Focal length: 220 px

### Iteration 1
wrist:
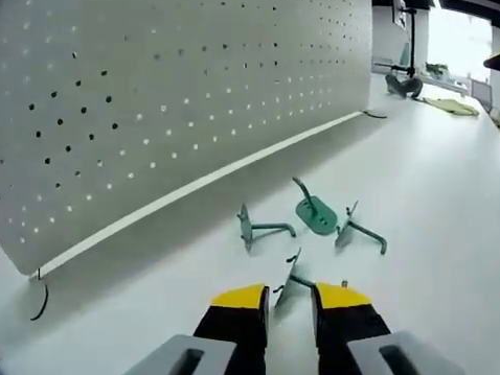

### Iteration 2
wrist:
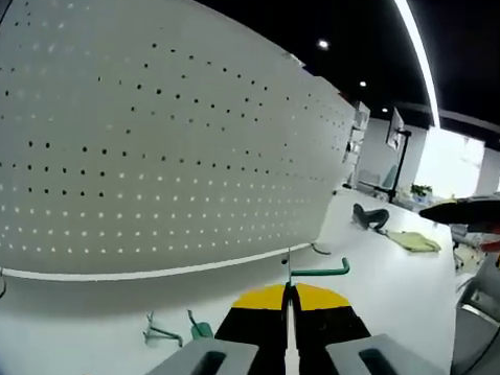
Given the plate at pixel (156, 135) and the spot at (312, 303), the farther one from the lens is the plate at pixel (156, 135).
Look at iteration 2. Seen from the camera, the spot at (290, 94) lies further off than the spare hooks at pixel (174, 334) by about 14.5 cm.
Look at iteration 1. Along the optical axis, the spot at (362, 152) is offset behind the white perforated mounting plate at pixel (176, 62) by 11.1 cm.
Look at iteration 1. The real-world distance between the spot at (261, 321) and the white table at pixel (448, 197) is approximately 25.4 cm.
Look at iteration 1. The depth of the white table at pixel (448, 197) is 18.1 cm.
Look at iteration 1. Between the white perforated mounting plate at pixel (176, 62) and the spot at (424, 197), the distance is 29.9 cm.
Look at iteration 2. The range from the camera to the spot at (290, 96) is 35.0 cm.
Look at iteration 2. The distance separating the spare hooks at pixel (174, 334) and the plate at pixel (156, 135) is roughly 23.3 cm.
